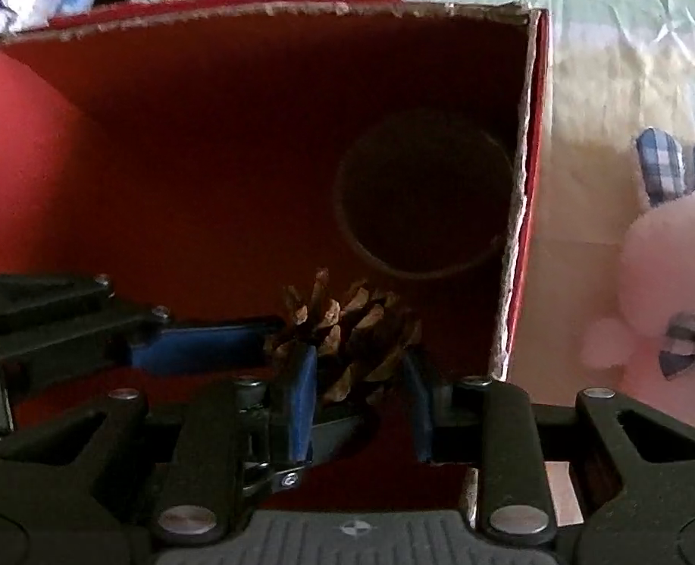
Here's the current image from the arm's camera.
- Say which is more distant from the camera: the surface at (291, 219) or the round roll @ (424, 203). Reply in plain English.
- It's the surface at (291, 219).
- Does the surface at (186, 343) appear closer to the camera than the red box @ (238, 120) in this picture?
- Yes.
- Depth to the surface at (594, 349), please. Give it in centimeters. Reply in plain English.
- The camera is 22.8 centimeters from the surface at (594, 349).
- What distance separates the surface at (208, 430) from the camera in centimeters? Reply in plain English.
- Looks like 7.9 centimeters.
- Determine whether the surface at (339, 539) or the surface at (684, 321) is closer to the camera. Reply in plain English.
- Should be the surface at (339, 539).
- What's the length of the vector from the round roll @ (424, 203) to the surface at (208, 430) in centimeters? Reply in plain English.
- Straight line: 20.1 centimeters.
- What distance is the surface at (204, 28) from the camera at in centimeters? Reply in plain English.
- The depth is 20.6 centimeters.
